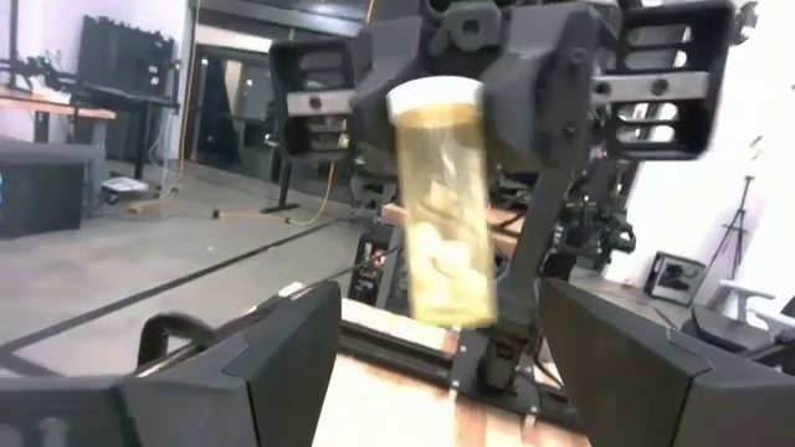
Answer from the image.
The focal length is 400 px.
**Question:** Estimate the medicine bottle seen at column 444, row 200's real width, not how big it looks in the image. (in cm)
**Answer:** About 2.2 cm, judging by the image.

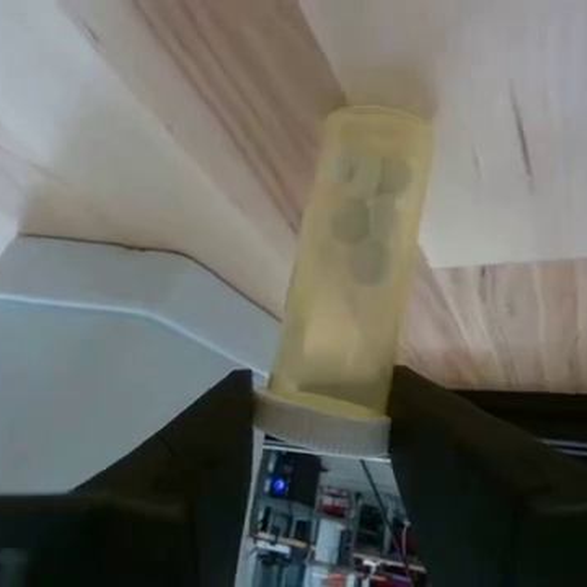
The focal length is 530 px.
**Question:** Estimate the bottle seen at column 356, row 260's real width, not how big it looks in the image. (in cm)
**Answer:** About 2.3 cm, judging by the image.

